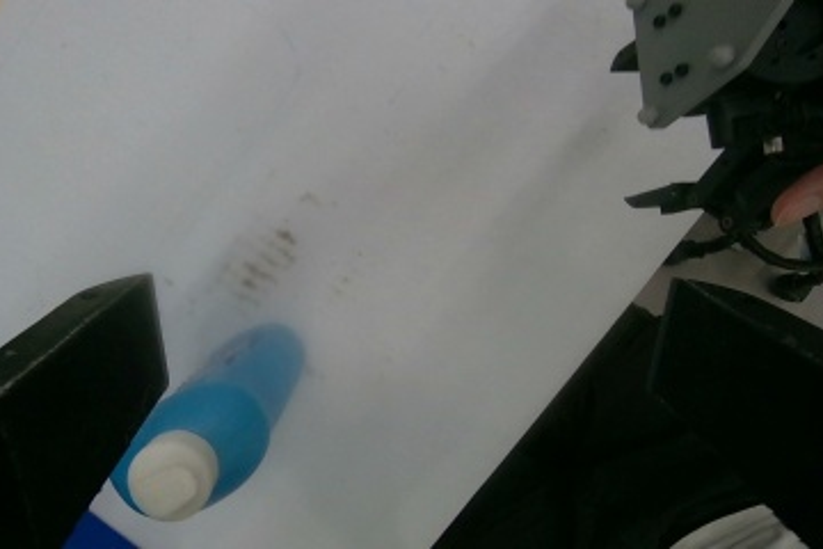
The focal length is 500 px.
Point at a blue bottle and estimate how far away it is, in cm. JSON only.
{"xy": [216, 431], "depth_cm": 20.6}
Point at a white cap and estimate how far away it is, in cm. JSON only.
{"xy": [161, 481], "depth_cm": 18.2}
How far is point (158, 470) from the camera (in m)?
0.184
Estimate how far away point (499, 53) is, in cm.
36.4
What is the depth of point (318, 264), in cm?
37.4
